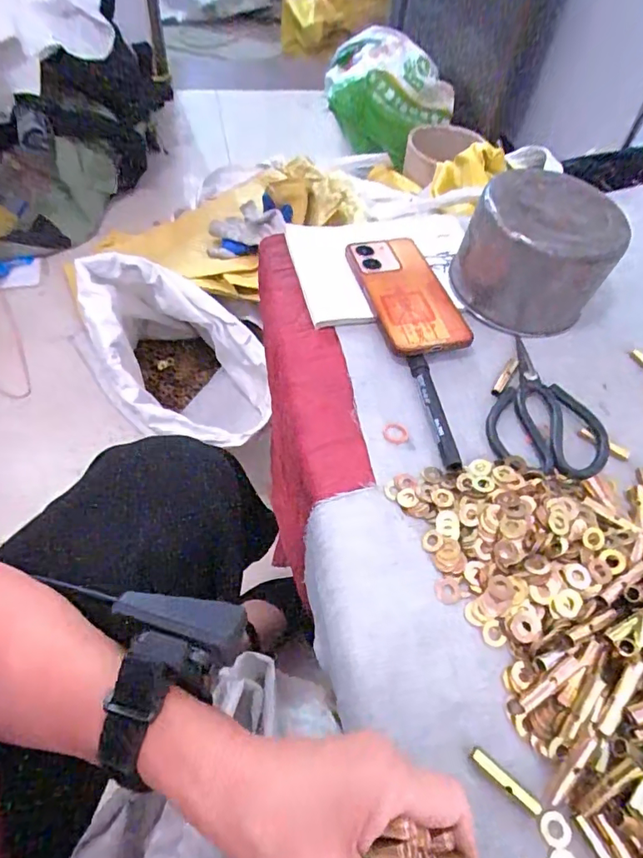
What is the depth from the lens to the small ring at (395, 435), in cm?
43.2
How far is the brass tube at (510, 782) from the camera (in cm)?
29.4
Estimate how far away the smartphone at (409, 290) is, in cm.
50.3
